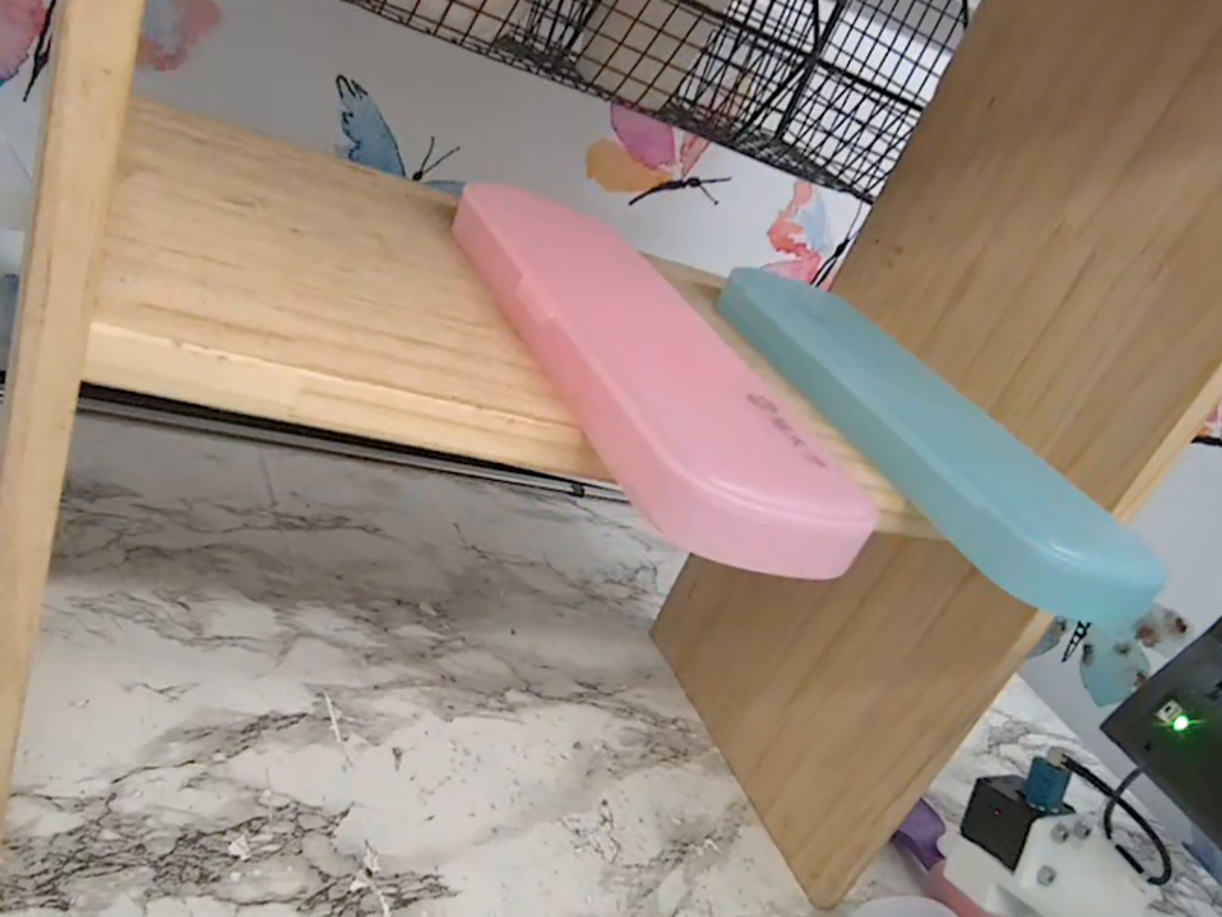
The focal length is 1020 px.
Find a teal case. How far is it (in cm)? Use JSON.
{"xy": [1049, 545], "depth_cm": 30.6}
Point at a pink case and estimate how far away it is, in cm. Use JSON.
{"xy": [715, 457], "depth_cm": 25.9}
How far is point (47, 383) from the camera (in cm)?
23.6
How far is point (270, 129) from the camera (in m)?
0.60
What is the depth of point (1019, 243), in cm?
44.8
